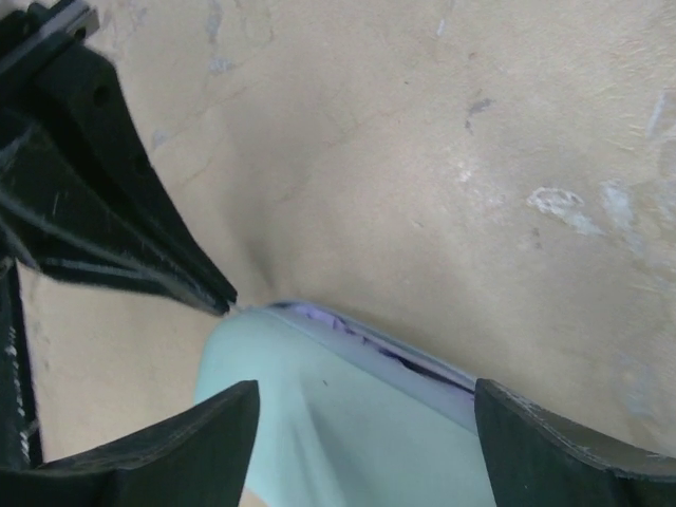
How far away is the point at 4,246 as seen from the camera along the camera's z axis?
192 mm

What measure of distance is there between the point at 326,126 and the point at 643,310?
18.2 centimetres

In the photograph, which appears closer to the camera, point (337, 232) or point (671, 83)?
point (671, 83)

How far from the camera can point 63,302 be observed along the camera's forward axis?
14.20 inches

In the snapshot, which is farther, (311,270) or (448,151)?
(311,270)

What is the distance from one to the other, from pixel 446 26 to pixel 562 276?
0.142m

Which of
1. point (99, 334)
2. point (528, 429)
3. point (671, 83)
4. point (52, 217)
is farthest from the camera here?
point (99, 334)

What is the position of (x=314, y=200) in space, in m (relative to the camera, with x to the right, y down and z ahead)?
(-0.013, -0.030, 0.257)

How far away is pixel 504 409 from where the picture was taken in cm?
10.9

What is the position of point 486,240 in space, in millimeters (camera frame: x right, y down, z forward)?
(67, -6, 203)

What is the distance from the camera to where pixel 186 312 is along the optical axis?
0.956 ft

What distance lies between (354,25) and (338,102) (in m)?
0.048

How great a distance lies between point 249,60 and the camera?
30.6 cm

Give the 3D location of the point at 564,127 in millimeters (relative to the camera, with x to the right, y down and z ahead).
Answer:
(99, -55, 194)

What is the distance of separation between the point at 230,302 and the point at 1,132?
0.381 ft

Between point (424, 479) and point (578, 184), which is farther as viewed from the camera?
point (578, 184)

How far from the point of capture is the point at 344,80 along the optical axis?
0.262 metres

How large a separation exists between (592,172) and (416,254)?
0.084 m

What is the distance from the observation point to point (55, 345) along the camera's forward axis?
35.6cm

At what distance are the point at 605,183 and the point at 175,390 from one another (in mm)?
258

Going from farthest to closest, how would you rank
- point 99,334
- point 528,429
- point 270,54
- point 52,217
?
point 99,334 → point 270,54 → point 52,217 → point 528,429

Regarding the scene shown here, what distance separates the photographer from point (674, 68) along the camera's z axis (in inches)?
6.93

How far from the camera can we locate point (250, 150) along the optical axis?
29.0 cm
